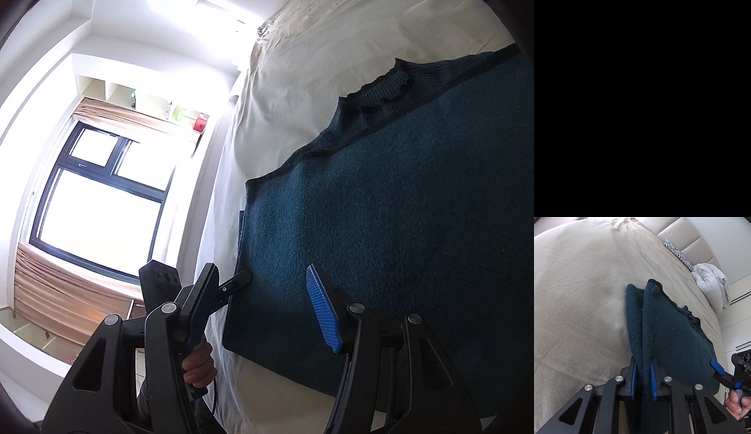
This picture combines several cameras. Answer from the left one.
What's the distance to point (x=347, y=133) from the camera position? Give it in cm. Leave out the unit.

19.7

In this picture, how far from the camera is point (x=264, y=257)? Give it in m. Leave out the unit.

0.271

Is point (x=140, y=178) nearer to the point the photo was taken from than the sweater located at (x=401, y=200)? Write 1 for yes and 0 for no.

0

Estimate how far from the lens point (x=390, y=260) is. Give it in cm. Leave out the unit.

12.5

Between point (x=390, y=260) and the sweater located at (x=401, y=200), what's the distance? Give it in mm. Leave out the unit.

45

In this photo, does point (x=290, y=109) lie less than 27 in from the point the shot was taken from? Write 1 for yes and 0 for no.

1

